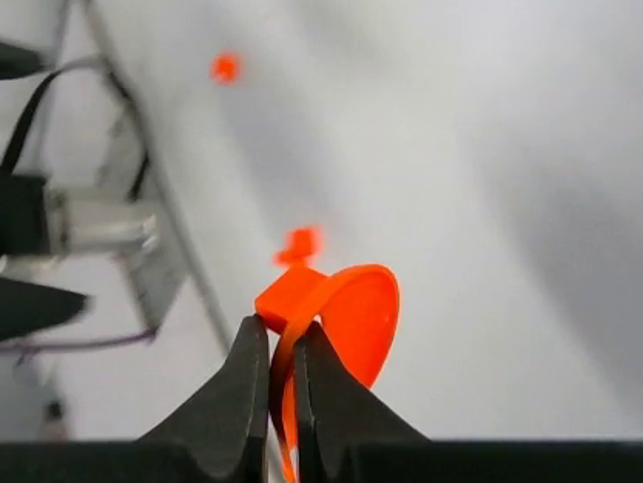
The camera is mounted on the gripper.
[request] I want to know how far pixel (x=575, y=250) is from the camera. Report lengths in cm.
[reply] About 23.8 cm from the camera.
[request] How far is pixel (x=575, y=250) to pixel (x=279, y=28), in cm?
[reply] Roughly 23.3 cm.
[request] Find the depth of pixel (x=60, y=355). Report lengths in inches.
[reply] Pixel (x=60, y=355) sits about 34.7 in away.
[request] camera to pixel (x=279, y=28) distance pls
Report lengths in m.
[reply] That's 0.380 m.
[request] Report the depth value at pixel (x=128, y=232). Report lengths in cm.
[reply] 54.3 cm or so.
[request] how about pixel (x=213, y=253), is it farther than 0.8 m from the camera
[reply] No
